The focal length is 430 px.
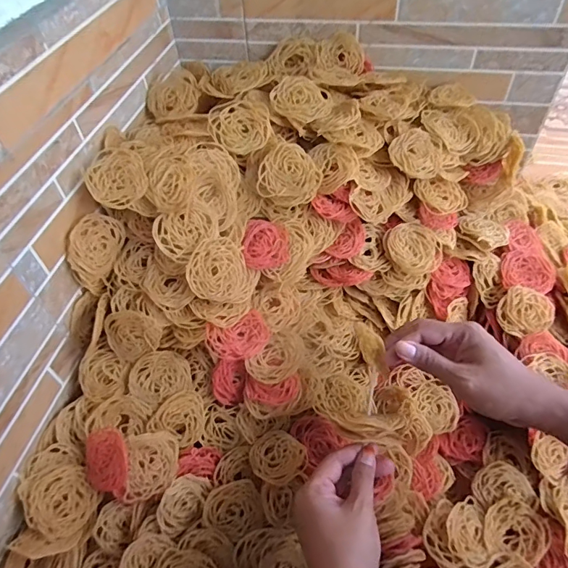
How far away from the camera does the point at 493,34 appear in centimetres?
52.0

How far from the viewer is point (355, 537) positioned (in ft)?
1.071

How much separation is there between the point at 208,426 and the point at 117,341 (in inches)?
5.15

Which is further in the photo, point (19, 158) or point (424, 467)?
point (424, 467)

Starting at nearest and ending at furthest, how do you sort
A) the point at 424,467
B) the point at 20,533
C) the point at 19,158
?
the point at 19,158 < the point at 20,533 < the point at 424,467

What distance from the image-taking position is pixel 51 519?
0.402 meters

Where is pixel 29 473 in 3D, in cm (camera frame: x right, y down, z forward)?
(-24.1, 17.9, 40.9)

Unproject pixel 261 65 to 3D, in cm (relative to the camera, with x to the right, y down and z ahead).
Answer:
(-2.7, -26.8, 53.2)

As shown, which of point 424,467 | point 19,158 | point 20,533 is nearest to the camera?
point 19,158

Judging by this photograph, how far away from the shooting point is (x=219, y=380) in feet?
1.500

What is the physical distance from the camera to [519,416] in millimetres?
338

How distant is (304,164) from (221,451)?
0.321 meters

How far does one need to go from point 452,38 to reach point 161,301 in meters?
0.467

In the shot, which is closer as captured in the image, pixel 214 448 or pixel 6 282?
pixel 6 282

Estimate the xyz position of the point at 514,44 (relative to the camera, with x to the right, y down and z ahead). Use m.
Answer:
(0.277, -0.289, 0.522)

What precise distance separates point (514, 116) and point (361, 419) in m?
0.467

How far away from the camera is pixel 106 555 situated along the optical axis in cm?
43.2

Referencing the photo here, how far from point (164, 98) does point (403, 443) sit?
49.3 centimetres

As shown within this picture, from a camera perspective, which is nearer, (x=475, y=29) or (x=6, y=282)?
(x=6, y=282)

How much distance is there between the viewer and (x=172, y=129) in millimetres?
486

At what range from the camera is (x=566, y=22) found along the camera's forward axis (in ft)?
1.617

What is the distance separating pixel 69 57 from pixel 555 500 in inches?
25.52

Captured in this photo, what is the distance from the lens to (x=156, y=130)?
0.493 metres
